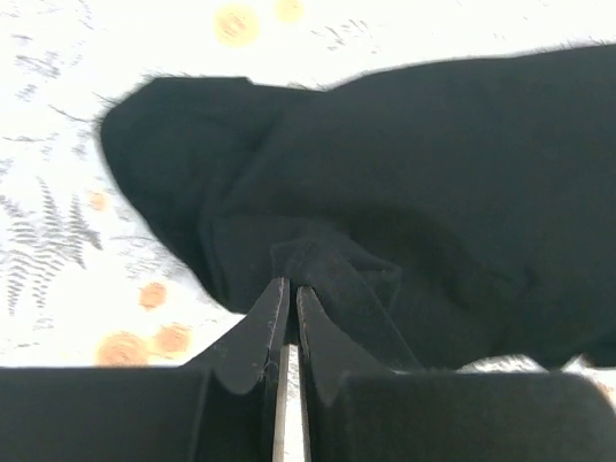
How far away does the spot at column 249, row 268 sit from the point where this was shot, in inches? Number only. 12.2
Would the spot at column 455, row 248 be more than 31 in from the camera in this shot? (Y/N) N
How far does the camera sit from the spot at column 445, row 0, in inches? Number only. 13.6
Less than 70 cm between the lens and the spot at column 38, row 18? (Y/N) Y
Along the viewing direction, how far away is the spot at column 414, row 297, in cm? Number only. 33.5
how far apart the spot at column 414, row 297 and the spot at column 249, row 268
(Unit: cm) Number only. 12.3
